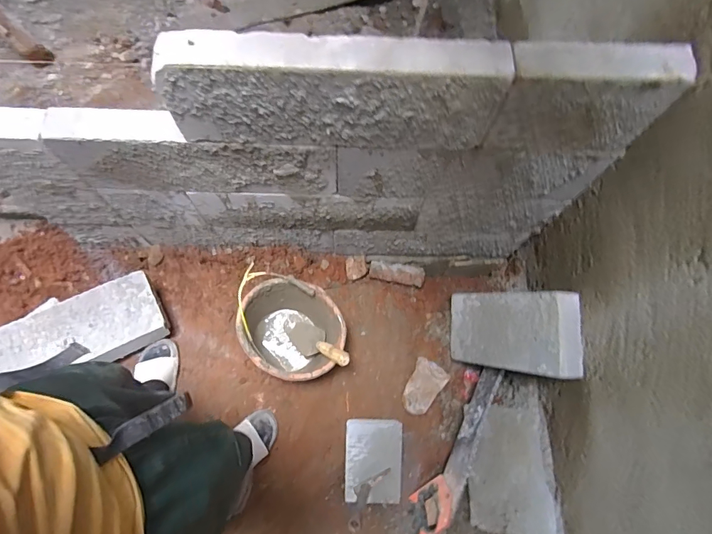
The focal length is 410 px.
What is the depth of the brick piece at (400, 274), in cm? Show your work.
Endpoints: (369, 267), (425, 278)
Physical size ≈ 18.8 cm
Apparent size = √((425 - 369)² + (278 - 267)²) = 57 px
Distance = focal length · physical size / apparent size = 410 · 18.8 / 57 = 135.2 cm
